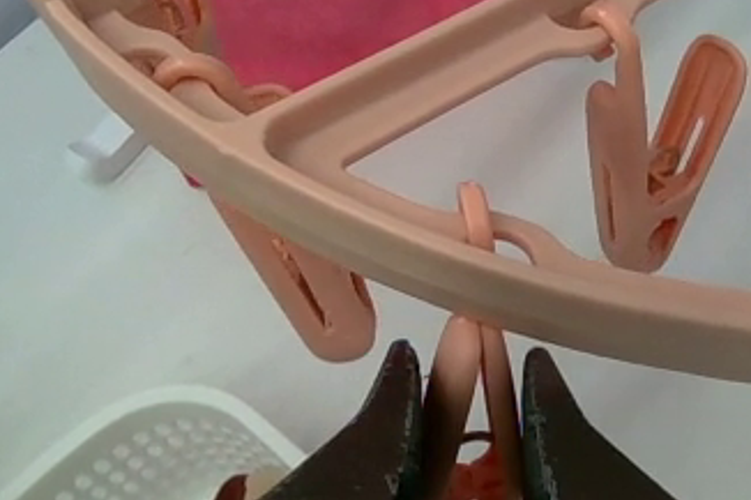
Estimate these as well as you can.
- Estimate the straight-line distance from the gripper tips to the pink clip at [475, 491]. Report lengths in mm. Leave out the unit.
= 24
